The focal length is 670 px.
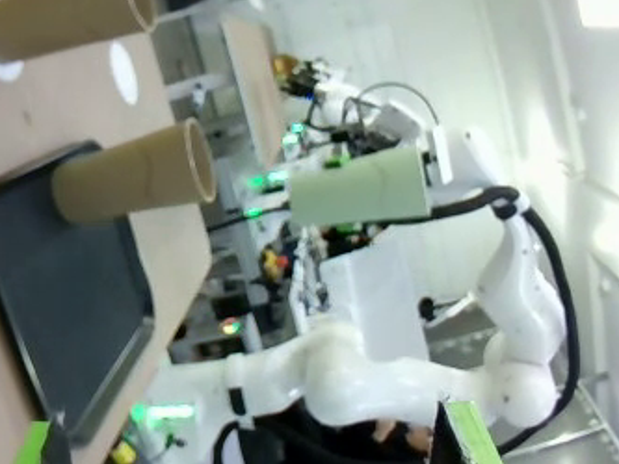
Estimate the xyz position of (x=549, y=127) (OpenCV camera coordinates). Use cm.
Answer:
(164.5, -68.4, 440.9)

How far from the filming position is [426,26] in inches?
203.34

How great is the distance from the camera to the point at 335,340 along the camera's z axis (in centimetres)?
114.8

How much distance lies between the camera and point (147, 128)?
1.06 m

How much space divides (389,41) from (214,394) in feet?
14.81

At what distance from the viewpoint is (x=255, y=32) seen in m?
3.09

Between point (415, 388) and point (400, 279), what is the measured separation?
173.9 centimetres

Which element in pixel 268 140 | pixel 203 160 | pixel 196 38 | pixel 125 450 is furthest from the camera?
pixel 196 38

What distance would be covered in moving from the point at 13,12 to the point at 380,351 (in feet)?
7.30

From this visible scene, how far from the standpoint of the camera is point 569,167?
417.8 cm

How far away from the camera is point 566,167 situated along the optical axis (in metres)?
4.22

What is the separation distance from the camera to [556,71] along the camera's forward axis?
3.92 meters

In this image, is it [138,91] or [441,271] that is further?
[441,271]

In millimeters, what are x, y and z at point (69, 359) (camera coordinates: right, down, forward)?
(-232, 128, 630)

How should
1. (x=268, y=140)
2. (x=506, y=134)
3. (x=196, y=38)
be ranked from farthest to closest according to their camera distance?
(x=506, y=134) > (x=196, y=38) > (x=268, y=140)

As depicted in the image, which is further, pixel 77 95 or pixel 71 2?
pixel 77 95

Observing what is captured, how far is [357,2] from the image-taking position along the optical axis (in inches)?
202.75

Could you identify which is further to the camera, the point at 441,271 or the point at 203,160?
the point at 441,271

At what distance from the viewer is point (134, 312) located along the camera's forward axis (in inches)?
32.72

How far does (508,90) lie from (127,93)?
4548 millimetres

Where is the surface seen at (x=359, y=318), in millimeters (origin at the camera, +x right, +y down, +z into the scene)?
(206, 347, 2727)

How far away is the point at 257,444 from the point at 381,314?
0.80 m

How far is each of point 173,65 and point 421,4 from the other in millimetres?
2015
